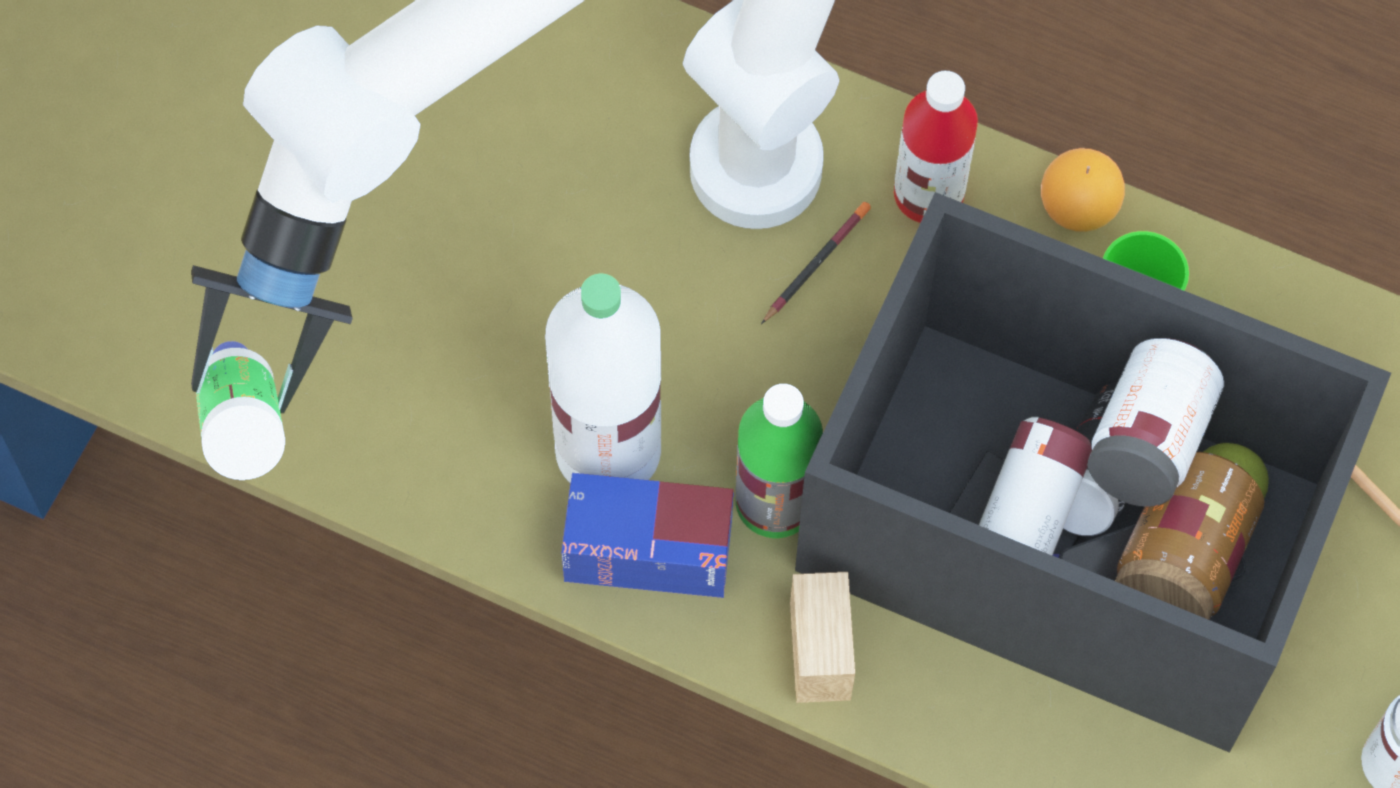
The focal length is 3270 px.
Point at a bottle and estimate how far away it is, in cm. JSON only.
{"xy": [935, 145], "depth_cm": 268.2}
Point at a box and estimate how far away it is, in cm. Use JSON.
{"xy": [647, 535], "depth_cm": 261.9}
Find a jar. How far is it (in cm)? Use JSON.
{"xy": [1038, 484], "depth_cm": 254.4}
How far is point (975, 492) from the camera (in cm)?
268.5
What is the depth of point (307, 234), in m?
2.35
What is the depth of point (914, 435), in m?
2.73
